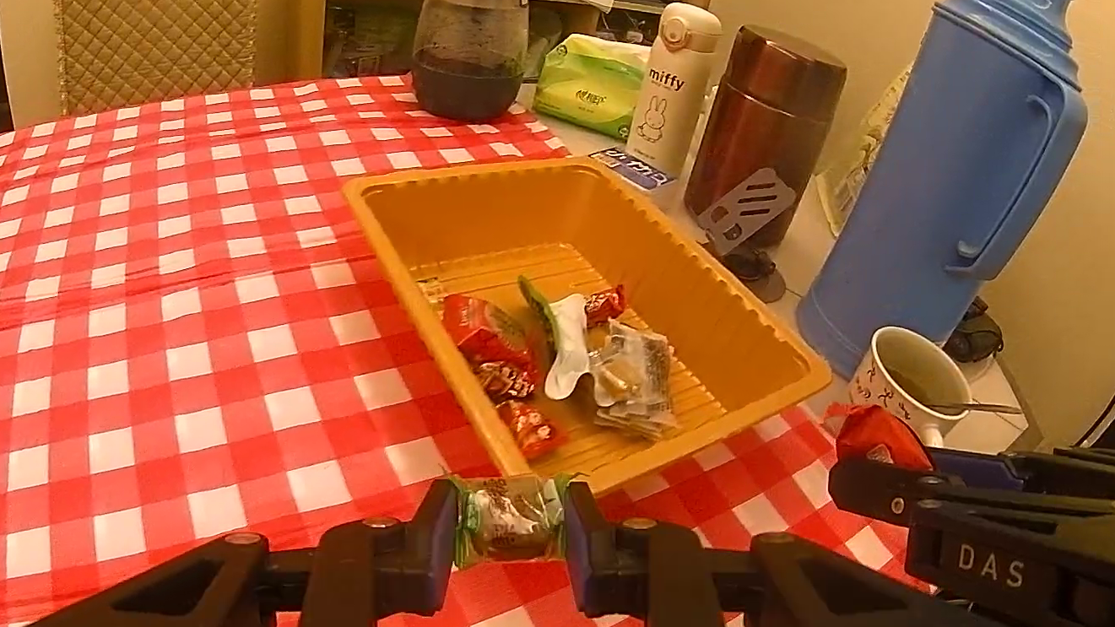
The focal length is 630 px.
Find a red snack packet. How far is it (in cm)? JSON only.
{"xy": [479, 328], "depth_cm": 35.5}
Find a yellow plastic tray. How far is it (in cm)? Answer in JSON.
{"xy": [560, 221], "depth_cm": 50.0}
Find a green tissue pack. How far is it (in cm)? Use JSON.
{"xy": [587, 80], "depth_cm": 69.4}
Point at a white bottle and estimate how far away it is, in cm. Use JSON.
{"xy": [667, 110], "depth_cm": 59.7}
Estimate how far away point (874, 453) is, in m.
0.187
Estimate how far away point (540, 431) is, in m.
0.340
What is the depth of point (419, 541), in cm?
10.6
